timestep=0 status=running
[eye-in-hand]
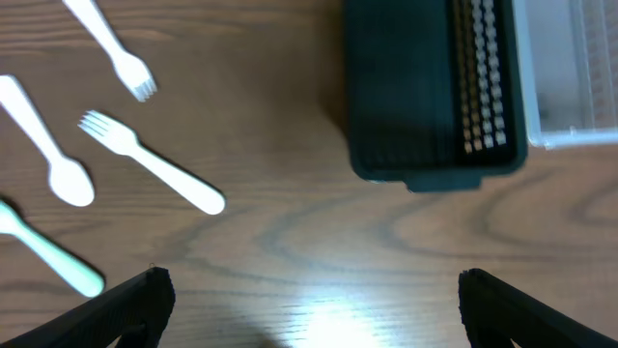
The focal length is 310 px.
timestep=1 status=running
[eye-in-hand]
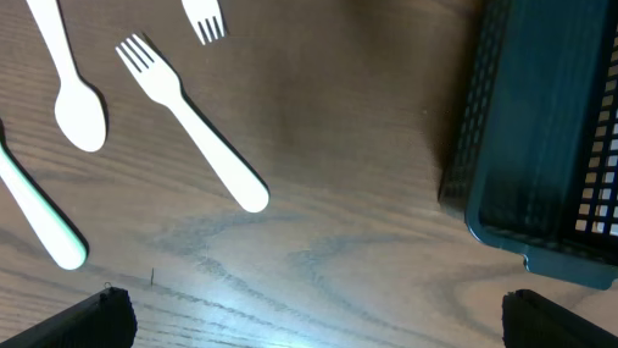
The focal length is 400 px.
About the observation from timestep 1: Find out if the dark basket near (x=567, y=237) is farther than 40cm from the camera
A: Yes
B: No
B
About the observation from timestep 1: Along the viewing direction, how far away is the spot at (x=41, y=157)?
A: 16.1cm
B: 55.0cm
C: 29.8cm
C
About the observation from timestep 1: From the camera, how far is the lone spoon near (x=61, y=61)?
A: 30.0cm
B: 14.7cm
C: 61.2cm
A
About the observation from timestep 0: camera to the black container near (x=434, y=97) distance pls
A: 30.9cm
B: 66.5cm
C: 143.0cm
A
